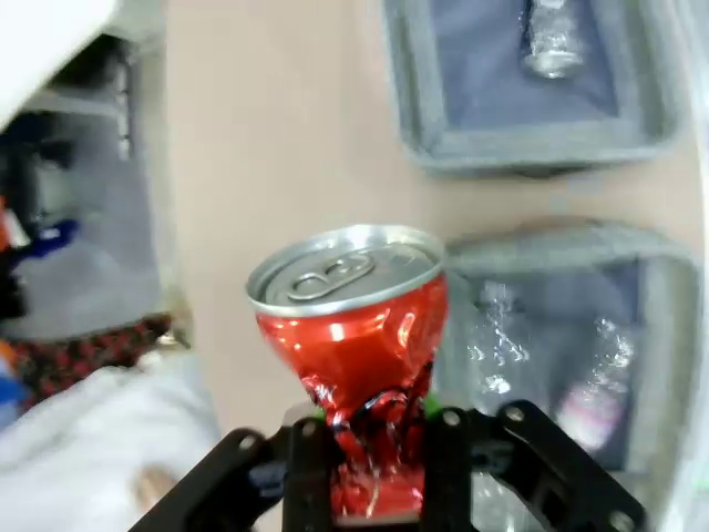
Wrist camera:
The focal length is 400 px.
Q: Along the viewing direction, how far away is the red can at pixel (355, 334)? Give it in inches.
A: 3.7 in
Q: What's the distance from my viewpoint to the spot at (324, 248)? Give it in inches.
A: 4.8 in
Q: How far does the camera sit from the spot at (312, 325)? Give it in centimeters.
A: 9.4 cm
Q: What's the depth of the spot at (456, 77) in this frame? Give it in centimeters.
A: 32.4 cm
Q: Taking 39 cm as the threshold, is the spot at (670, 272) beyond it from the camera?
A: no
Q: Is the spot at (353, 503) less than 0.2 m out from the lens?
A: yes
